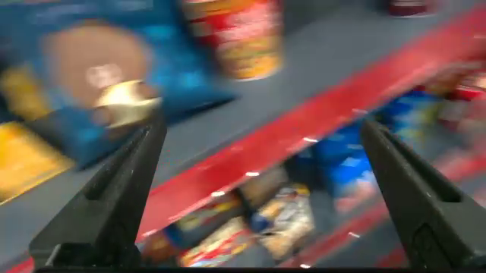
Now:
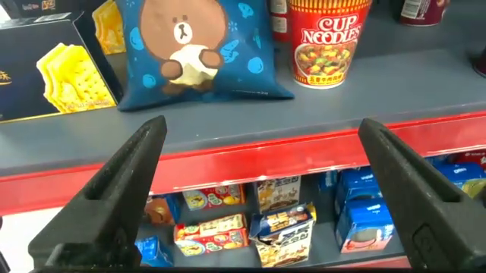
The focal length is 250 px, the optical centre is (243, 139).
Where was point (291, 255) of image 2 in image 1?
[300, 234]
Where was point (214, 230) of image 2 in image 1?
[217, 243]
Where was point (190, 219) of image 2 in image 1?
[190, 241]
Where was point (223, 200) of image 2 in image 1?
[217, 210]
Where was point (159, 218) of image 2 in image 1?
[160, 255]
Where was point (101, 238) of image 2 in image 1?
on the gripper
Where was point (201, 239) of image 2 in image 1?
[208, 256]
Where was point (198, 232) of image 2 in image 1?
[202, 251]
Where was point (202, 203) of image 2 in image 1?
[198, 221]
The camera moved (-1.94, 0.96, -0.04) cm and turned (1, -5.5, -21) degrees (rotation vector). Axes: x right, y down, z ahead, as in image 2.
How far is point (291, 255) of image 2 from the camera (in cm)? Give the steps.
Same point in image 1: (300, 234)
Lens distortion: small
Corrected for the turn = (300, 234) rotated by (-1, 5.5, 21) degrees = (286, 260)
Shift in x = 286 - 291 = -5 px, too small to triangulate
Depth by eye ≈ 52.7 cm
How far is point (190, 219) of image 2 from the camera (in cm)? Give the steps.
Same point in image 1: (190, 241)
Lens distortion: small
Corrected for the turn = (190, 241) rotated by (-1, 5.5, 21) degrees = (181, 223)
Shift in x = 181 - 190 = -9 px, too small to triangulate
Depth by eye ≈ 64.6 cm
